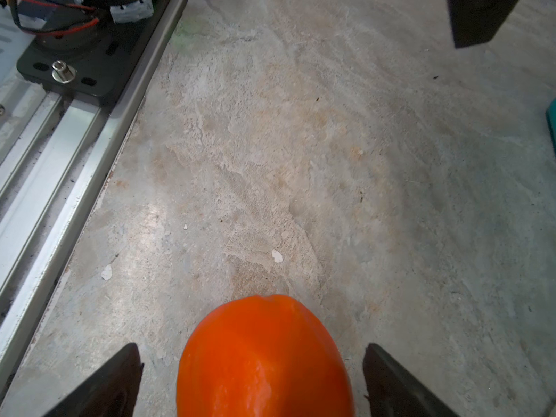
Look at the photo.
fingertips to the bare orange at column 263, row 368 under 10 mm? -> no
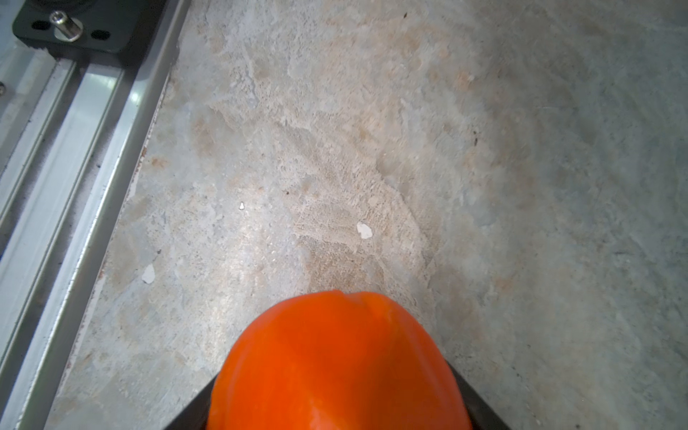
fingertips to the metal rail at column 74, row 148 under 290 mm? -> yes
